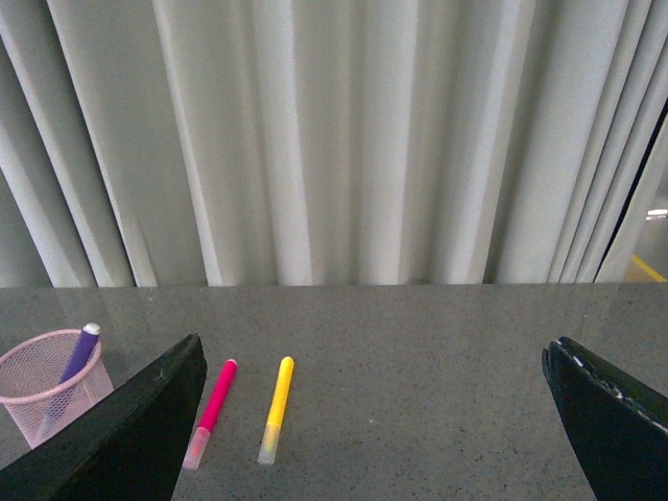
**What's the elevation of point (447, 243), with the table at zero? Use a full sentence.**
Measured up from the table, point (447, 243) is at 0.057 meters.

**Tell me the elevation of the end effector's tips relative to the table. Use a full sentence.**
The fingertips are 0.290 meters off the table.

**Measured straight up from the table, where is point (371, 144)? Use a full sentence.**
Relative to the table, the height of point (371, 144) is 0.214 meters.

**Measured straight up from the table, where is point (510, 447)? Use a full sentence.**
Point (510, 447) is 0.000 meters above the table.

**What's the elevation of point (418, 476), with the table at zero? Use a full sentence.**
Point (418, 476) is 0.000 meters above the table.

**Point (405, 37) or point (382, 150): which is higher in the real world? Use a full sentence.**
The one that's higher is point (405, 37).

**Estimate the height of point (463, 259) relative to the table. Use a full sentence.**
Relative to the table, the height of point (463, 259) is 0.041 meters.

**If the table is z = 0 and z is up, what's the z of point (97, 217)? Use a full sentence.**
Relative to the table, the height of point (97, 217) is 0.125 meters.

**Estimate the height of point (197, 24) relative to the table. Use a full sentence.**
Measured up from the table, point (197, 24) is at 0.368 meters.

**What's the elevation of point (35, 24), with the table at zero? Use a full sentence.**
Measured up from the table, point (35, 24) is at 0.371 meters.

